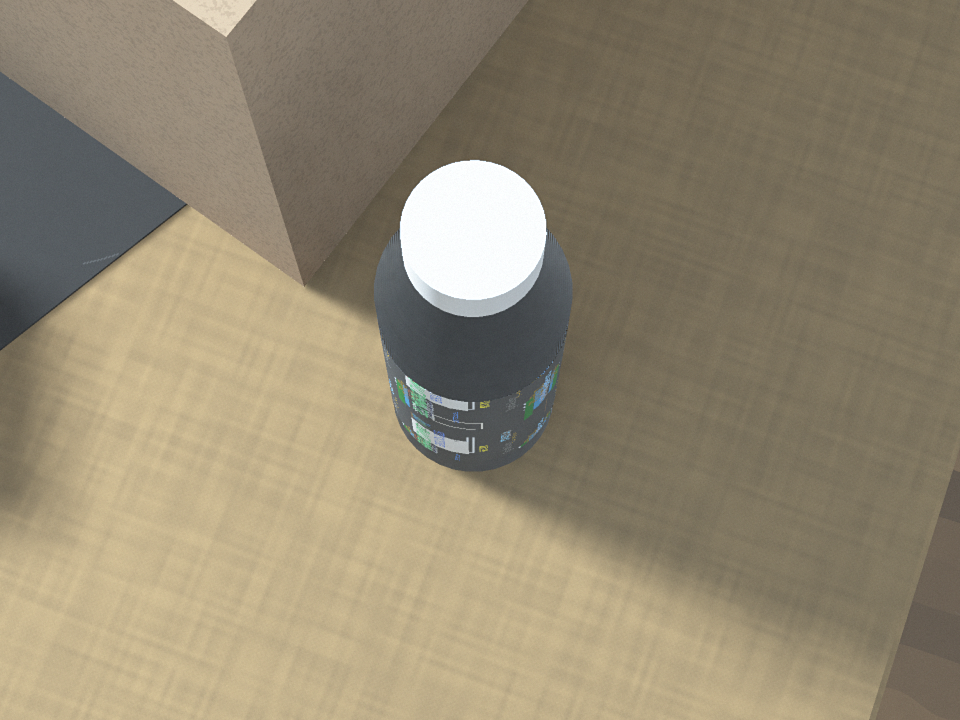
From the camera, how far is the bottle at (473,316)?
38.5 centimetres
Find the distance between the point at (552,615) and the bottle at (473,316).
14.2 centimetres
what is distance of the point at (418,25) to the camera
46.4 centimetres
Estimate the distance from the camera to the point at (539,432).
50.3 centimetres
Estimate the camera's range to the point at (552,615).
50.1 centimetres
